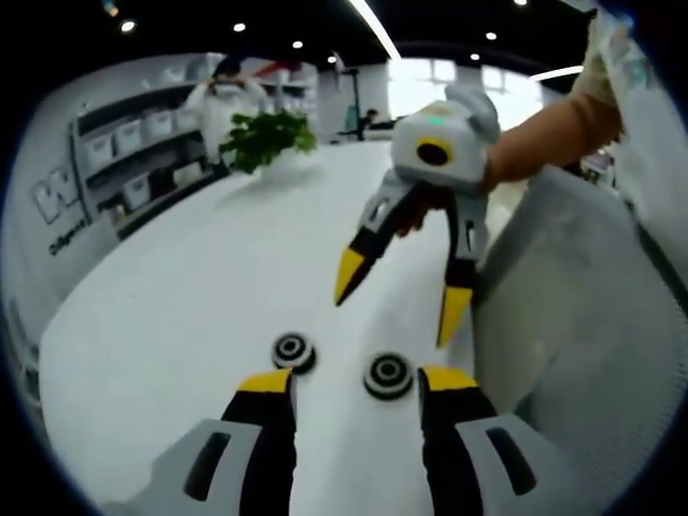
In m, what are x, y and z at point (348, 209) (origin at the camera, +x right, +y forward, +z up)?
(-0.007, 0.511, 0.127)

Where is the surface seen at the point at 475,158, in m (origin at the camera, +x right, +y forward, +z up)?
(0.086, 0.130, 0.074)

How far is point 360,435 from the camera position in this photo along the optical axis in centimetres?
14.9

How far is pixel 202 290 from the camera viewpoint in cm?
31.6

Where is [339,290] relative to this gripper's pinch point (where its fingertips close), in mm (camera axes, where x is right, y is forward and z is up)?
(-14, 78, 36)

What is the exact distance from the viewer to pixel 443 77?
11.101 ft

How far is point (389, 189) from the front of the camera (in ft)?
0.637

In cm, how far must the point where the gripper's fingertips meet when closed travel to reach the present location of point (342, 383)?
9.3

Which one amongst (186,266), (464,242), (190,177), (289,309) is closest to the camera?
(464,242)

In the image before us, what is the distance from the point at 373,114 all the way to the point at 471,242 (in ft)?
16.328

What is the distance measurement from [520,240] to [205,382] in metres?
0.403

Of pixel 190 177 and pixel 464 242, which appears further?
pixel 190 177

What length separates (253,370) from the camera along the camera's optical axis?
205 mm

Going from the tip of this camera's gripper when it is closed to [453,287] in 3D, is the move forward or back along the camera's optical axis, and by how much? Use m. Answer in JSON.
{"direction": "forward", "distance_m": 0.044}

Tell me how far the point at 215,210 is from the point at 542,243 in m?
0.820

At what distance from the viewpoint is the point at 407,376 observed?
17.4cm

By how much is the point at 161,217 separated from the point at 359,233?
3.349ft

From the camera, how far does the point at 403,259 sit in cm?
33.9

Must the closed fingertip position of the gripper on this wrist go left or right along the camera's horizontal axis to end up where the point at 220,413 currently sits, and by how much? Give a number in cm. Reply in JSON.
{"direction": "left", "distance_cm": 13.1}

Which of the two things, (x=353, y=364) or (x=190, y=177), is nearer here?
(x=353, y=364)

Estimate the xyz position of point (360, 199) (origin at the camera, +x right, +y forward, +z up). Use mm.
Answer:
(21, 552, 162)

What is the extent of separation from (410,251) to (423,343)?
172 mm

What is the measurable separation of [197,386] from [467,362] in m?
0.286

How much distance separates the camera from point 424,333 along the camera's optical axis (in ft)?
0.752

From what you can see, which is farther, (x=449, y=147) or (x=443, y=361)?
(x=443, y=361)

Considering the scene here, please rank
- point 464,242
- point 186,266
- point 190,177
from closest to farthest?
point 464,242, point 186,266, point 190,177

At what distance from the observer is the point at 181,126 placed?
1390 millimetres
